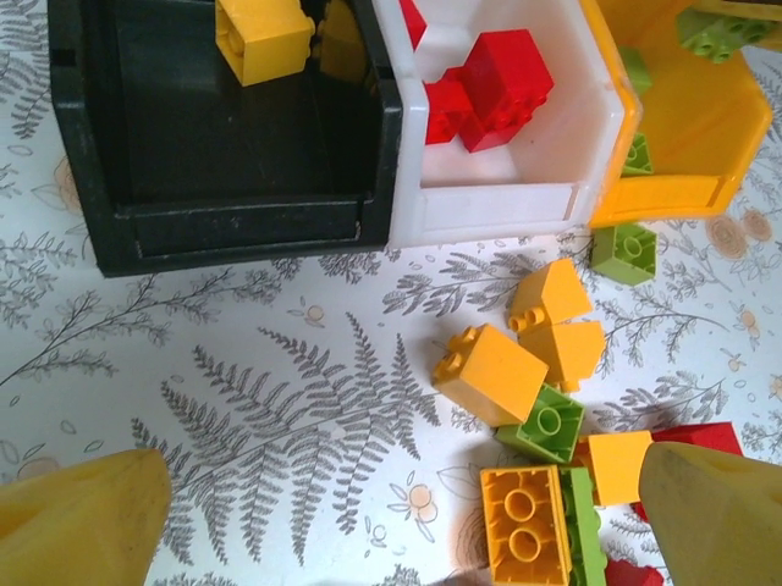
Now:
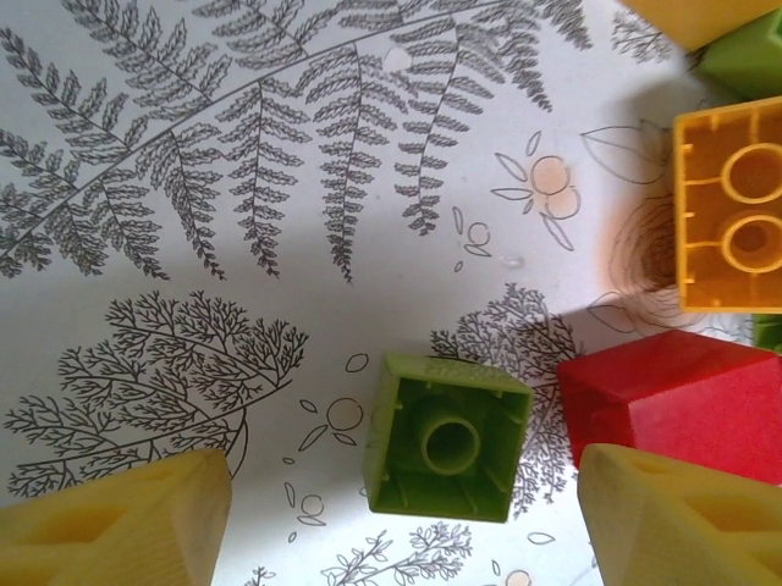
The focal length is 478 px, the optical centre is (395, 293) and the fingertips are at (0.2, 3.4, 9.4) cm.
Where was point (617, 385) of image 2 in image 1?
out of view
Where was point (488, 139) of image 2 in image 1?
[385, 476]
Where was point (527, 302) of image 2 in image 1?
[407, 577]
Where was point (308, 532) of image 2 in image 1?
out of view
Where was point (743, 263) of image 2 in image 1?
[520, 555]
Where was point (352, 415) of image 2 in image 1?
out of view
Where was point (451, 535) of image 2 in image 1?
out of view
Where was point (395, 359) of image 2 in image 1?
out of view
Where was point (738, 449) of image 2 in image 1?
out of view
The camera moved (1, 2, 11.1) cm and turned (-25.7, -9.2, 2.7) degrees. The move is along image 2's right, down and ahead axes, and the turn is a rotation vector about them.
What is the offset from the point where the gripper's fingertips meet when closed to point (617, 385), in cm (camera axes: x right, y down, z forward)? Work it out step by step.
In image 1: out of view, so can't triangulate
Estimated depth ≈ 10.9 cm
Right of the camera = (x - centre x) · depth / focal length = (617 - 395) · 10.9 / 478 = 5.1 cm
Down from the camera = (y - centre y) · depth / focal length = (385 - 293) · 10.9 / 478 = 2.1 cm
Offset = (right, down, depth) - fingertips = (5.1, 2.1, 10.9) - (0.2, 3.4, 9.4) = (4.9, -1.3, 1.5) cm
Between the fingers? no
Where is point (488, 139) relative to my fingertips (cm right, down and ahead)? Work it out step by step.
In image 1: (385, 476)
Lens distortion: small
Corrected for the turn = (385, 476) rotated by (25.7, 9.2, -2.7) degrees = (465, 252)
Disparity in y = 252 - 139 = 113 px
Pixels from centre = 252 - 293 = -41 px
Depth = (focal length · move down - pixels from centre · move ahead) / disparity = (478 · 2 - (-41) · 11.1) / 113 = (956 - (-455.1)) / 113 = 1411.1 / 113 = 12.5 cm
Right of the camera = (x - centre x) · depth / focal length = (488 - 395) · 12.5 / 478 = 2.4 cm
Down from the camera = (y - centre y) · depth / focal length = (139 - 293) · 12.5 / 478 = -4.0 cm
Offset = (right, down, depth) - fingertips = (2.4, -4.0, 12.5) - (0.2, 3.4, 9.4) = (2.2, -7.4, 3.1) cm
Between the fingers? no
